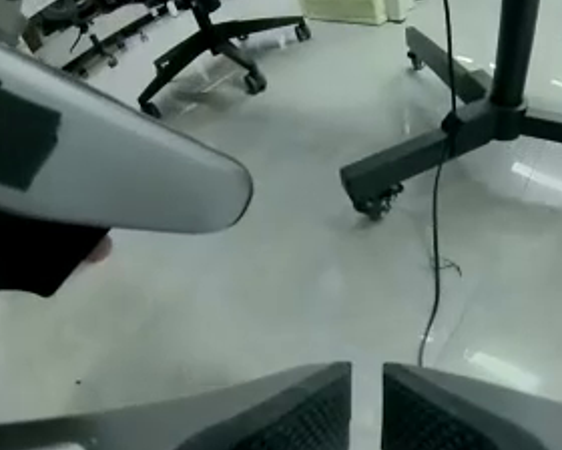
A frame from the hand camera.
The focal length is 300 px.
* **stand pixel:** x=516, y=107
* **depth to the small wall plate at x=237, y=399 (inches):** Not found
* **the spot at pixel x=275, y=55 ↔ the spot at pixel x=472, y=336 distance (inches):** 41.9
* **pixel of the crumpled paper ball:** Not in frame
